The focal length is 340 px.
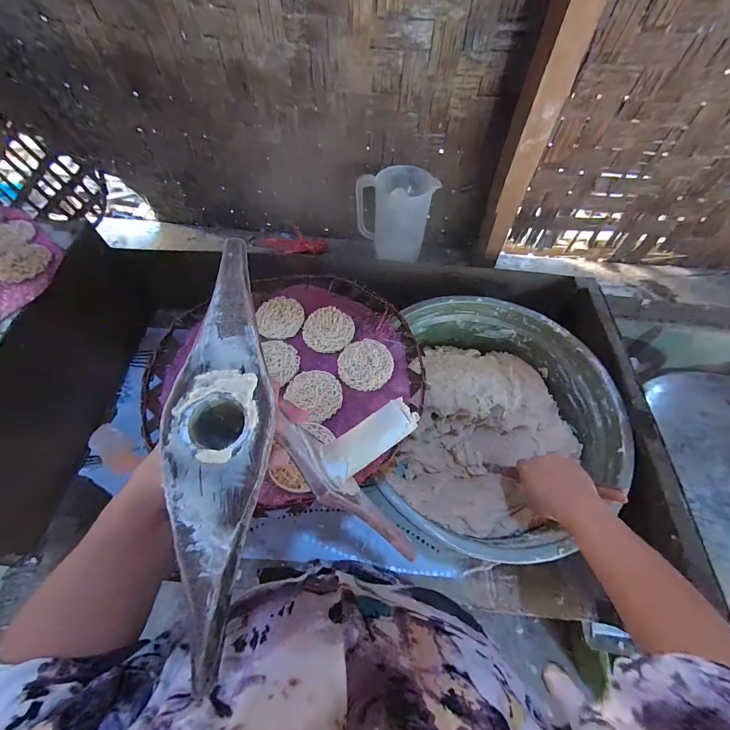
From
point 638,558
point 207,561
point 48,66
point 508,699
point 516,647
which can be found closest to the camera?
point 207,561

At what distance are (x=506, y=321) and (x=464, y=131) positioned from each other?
13.39 inches

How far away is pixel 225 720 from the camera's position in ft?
0.667

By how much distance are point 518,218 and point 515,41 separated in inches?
12.67

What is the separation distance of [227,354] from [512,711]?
29.8cm

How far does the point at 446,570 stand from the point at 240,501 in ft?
1.558

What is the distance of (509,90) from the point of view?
52.8cm

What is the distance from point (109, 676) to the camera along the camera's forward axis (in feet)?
0.701

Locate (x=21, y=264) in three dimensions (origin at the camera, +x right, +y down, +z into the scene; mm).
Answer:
(-551, -161, 545)

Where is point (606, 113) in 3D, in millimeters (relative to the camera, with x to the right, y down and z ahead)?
(399, -415, 562)

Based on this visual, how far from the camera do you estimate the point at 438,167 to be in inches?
25.76

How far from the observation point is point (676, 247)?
762 millimetres

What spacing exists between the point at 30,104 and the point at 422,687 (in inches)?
41.62

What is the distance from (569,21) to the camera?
1.319 ft

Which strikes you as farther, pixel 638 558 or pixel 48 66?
pixel 48 66

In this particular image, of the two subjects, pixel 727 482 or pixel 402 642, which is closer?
pixel 402 642

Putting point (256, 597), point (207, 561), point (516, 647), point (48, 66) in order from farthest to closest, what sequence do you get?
1. point (48, 66)
2. point (516, 647)
3. point (256, 597)
4. point (207, 561)

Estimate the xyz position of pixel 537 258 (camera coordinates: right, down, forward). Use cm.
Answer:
(41.0, -25.3, 81.0)

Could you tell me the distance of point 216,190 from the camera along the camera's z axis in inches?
30.25

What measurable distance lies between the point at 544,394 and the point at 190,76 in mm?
813

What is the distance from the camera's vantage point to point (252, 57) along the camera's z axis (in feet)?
1.728

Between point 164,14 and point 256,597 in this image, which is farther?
point 164,14

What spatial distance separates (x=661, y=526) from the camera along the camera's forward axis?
0.421 metres
